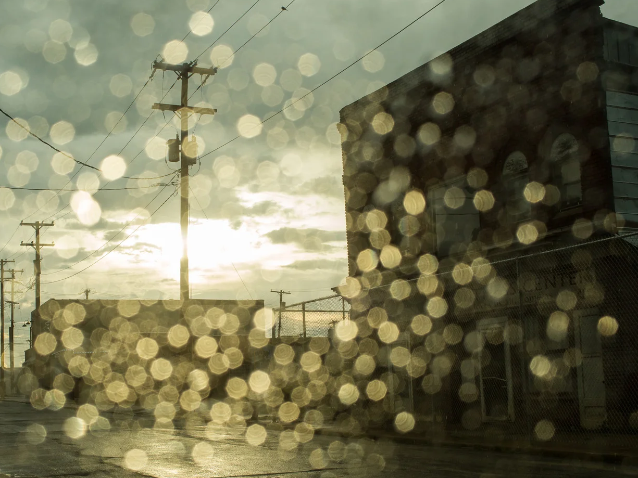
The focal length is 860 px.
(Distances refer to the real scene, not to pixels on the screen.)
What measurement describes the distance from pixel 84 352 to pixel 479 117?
161 ft

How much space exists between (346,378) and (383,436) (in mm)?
6689

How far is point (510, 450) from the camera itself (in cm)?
1497

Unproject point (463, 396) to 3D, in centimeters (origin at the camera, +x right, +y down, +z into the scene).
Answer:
(358, 394, 2145)

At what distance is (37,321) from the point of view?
194 ft

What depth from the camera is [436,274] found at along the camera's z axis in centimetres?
2102

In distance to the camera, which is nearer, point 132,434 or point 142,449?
point 142,449

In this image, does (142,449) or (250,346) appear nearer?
(142,449)

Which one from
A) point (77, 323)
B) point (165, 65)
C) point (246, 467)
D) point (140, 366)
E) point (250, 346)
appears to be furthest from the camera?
point (77, 323)

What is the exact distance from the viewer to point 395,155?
24.5 metres

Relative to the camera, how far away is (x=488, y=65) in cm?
2110

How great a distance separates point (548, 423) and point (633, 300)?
3.40 metres

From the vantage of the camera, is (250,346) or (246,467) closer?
(246,467)

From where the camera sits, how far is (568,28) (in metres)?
18.8

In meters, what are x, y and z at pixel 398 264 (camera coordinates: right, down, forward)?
(2.22, 0.73, 24.33)

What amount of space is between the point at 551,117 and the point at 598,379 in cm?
569

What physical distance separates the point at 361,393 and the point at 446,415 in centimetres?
409

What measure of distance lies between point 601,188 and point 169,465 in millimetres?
10238

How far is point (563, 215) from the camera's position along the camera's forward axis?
18580 millimetres

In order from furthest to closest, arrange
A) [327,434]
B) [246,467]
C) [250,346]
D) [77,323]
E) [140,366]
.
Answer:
[77,323] > [140,366] > [250,346] > [327,434] > [246,467]

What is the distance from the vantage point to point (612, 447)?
14.1 meters

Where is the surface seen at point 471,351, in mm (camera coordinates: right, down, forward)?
(3750, 2796, 21313)

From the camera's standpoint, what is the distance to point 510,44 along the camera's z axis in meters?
20.5
